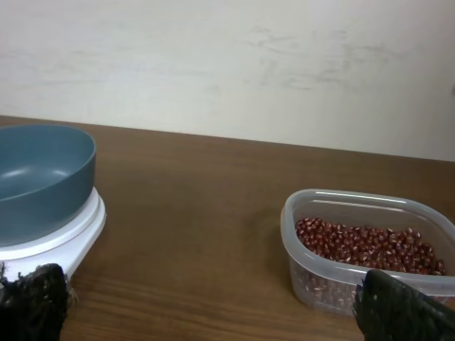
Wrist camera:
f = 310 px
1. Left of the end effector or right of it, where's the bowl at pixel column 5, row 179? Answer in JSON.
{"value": "left"}
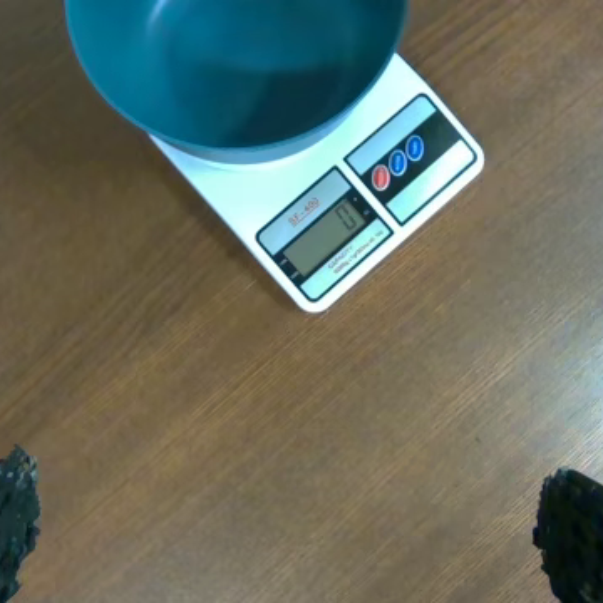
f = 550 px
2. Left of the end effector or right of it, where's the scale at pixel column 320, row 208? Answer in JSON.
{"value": "right"}
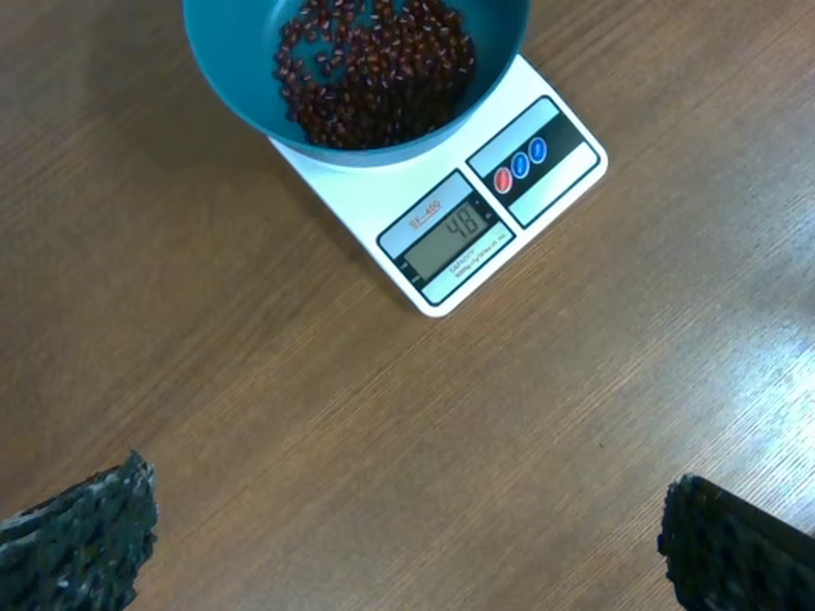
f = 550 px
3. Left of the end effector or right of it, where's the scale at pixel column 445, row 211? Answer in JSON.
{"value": "right"}
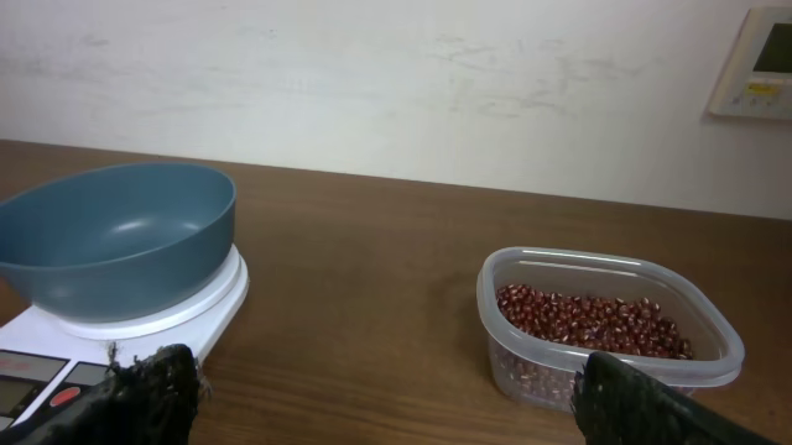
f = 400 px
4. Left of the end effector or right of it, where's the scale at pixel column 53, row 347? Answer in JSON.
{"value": "left"}
